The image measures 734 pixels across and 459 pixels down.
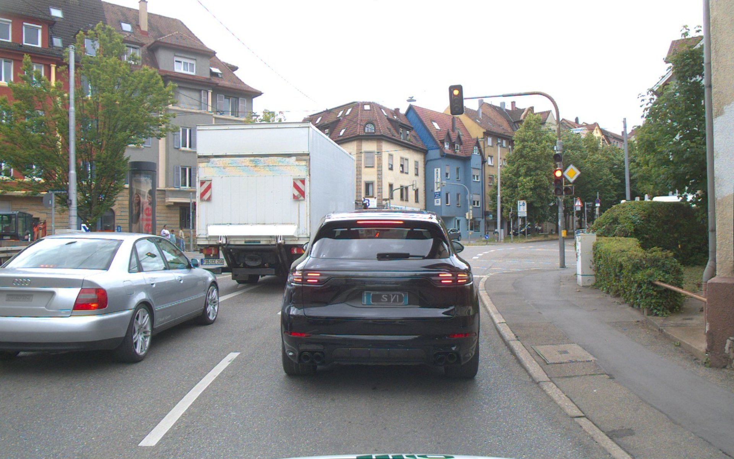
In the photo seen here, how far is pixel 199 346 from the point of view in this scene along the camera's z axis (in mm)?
7656

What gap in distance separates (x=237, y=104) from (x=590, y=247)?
49.2m

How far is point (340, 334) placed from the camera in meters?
5.59

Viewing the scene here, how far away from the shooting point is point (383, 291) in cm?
550

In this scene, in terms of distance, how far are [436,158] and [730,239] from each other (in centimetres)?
7257

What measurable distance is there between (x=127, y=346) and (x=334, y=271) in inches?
101

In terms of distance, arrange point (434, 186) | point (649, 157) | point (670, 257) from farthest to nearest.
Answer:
point (434, 186) → point (649, 157) → point (670, 257)

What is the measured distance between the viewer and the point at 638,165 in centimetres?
1696

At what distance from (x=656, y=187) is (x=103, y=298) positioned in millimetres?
14987

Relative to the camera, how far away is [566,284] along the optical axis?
13489mm

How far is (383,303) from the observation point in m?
5.49

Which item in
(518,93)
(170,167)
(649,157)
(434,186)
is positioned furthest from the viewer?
(434,186)

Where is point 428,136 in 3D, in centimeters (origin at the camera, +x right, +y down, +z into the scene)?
(714, -1089, 7906)

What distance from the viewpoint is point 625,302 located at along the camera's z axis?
33.3 feet

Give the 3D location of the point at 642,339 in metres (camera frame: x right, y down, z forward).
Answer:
(3.25, 1.31, 7.46)

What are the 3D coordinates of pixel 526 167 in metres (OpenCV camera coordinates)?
(15.98, -5.79, 64.23)

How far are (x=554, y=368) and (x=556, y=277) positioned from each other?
909 centimetres

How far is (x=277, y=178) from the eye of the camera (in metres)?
13.2

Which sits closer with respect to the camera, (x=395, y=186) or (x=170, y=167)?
(x=170, y=167)

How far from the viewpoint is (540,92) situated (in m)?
20.6

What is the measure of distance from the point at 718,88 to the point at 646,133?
38.0 ft

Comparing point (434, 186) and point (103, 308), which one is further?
point (434, 186)

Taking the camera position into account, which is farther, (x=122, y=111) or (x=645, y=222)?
(x=122, y=111)
